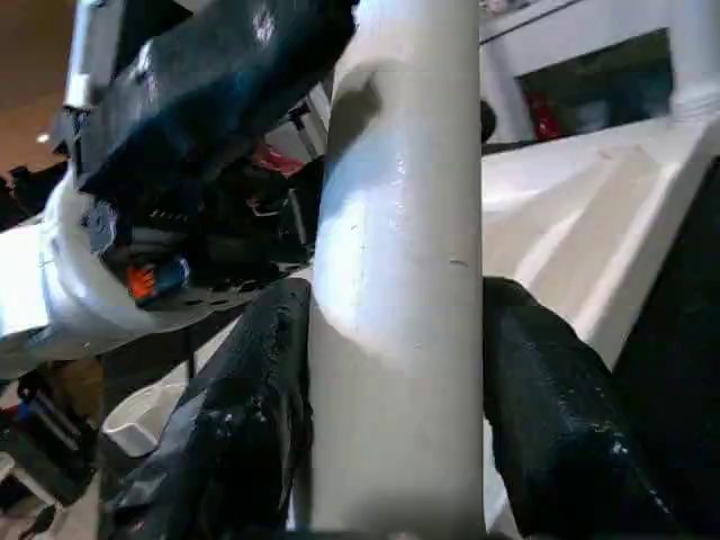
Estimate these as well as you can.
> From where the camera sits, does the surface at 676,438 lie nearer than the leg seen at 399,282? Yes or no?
No.
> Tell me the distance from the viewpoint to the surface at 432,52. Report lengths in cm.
10.0 cm.
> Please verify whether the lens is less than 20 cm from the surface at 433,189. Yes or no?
Yes.
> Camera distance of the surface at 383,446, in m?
0.078 m.
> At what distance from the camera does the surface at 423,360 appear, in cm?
8.2 cm.
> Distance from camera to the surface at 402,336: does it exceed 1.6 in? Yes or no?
Yes.
